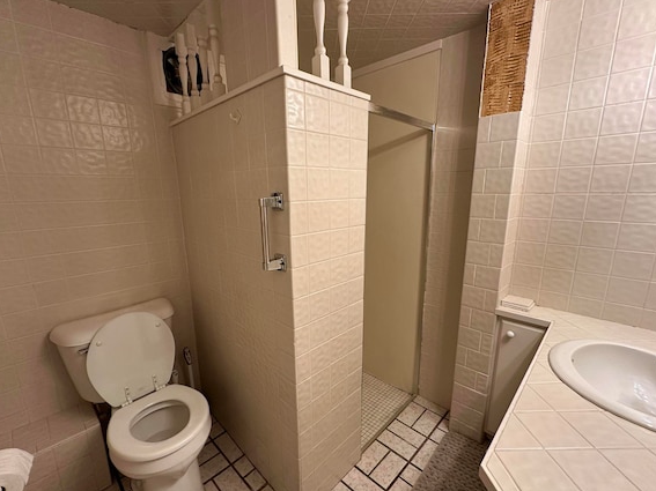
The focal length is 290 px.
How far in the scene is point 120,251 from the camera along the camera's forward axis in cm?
150

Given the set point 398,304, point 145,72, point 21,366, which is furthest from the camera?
point 398,304

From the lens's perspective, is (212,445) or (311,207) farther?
(212,445)

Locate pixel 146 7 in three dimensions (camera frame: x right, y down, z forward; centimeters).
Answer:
(-80, -105, 130)

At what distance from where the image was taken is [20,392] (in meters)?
1.28

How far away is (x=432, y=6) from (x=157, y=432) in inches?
92.9

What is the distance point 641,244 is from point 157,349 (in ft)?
7.29

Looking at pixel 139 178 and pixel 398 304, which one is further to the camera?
pixel 398 304

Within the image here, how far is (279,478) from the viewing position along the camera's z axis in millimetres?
1300

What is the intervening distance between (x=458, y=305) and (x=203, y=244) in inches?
58.9

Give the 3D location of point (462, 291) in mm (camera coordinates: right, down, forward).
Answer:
(727, 257, 1608)

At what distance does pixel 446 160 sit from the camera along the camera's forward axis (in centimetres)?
168

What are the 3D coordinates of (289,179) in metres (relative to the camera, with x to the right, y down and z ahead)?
(-0.13, -0.22, 0.98)

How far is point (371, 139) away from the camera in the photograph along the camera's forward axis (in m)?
1.94

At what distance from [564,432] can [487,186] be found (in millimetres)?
1026

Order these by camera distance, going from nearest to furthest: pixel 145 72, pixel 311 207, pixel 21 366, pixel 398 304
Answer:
pixel 311 207 → pixel 21 366 → pixel 145 72 → pixel 398 304

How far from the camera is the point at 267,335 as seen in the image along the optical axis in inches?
47.3

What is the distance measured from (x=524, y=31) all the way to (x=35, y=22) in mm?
2022

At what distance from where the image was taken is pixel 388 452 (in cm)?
158

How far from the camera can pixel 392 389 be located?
2.07 metres

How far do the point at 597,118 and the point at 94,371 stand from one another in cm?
242

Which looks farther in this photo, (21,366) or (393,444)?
(393,444)

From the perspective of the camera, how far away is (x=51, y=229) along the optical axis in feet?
4.26
